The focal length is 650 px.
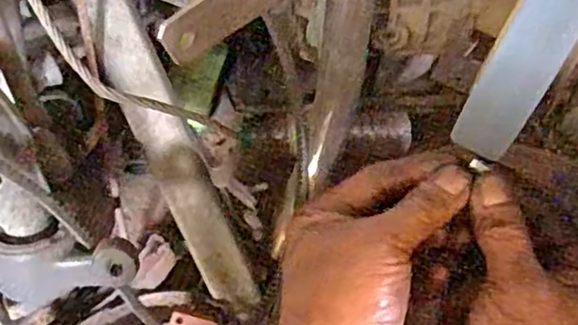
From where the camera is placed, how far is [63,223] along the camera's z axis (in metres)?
0.528

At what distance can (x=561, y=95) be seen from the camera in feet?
0.972

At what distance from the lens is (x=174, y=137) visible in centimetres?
64.4

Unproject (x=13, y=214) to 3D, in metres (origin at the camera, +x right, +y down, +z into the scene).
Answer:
(-0.216, 0.039, 0.509)

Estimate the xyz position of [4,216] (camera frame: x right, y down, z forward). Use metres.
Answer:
(-0.221, 0.040, 0.505)

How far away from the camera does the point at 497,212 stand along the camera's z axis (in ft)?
1.032

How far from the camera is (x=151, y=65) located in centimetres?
63.6

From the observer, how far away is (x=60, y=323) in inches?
27.57

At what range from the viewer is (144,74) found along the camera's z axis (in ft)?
2.076

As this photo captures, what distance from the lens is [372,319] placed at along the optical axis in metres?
0.279

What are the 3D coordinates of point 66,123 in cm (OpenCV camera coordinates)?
(-23.7, -4.3, 68.3)

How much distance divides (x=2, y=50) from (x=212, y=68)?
0.362 meters

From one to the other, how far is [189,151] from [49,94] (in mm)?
159

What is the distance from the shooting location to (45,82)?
25.66 inches
